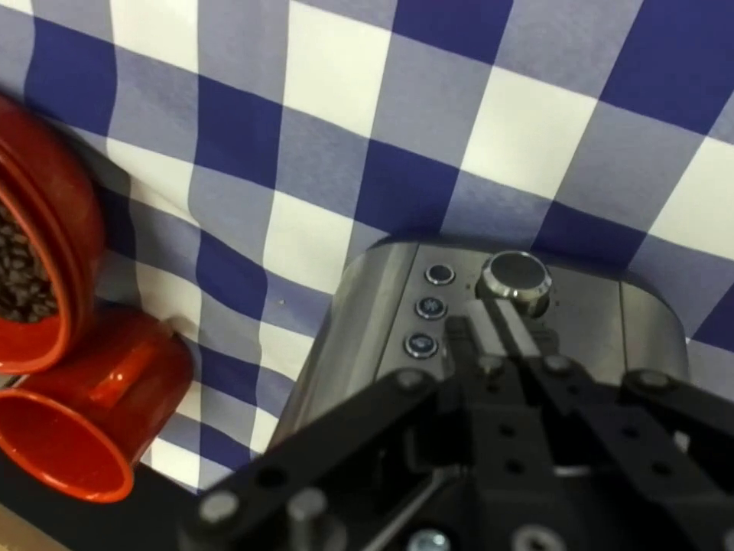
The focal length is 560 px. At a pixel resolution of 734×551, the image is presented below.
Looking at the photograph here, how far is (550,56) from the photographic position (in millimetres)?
199

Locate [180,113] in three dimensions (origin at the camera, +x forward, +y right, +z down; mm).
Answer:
(258, -84, -74)

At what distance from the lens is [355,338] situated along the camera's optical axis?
0.202 m

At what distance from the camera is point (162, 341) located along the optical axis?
335 mm

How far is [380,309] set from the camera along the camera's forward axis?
0.683 ft

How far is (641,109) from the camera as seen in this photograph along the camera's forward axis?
7.87 inches

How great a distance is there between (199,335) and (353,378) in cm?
18.5

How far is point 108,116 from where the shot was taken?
0.269 meters

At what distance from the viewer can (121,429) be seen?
11.83 inches

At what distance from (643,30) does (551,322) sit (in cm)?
10.4

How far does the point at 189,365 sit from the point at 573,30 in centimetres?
28.5

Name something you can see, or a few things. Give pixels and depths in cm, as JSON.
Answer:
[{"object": "round knob", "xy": [517, 277], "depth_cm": 19.8}]

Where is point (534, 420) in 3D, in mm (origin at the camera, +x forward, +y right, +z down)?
(100, 30, 26)

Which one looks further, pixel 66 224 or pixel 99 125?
pixel 99 125

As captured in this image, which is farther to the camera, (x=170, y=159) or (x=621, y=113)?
(x=170, y=159)

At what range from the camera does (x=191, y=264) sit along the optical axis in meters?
0.313

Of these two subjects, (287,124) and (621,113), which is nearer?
(621,113)

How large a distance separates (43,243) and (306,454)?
19.1 cm
